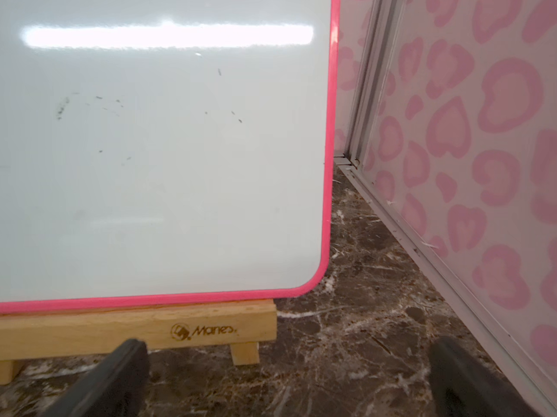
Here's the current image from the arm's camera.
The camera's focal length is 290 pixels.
Q1. Say whether the wooden stand located at (87, 331) is left of the gripper.
(a) Yes
(b) No
A1. (a) Yes

Q2. How far forward along the approach axis does the wooden stand located at (87, 331) sit relative to the gripper's fingertips?
(a) 73 millimeters
(b) 47 millimeters
(c) 30 millimeters
A2. (b) 47 millimeters

